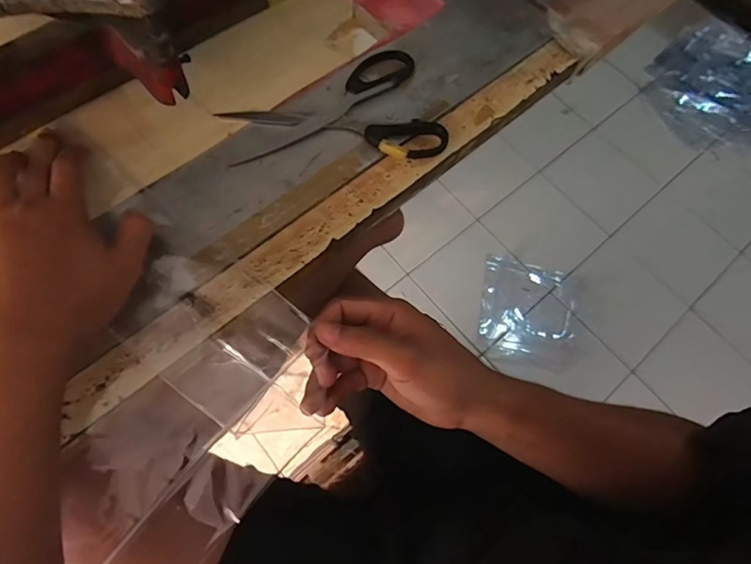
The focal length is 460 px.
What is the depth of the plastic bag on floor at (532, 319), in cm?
132.3
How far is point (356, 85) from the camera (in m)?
0.396
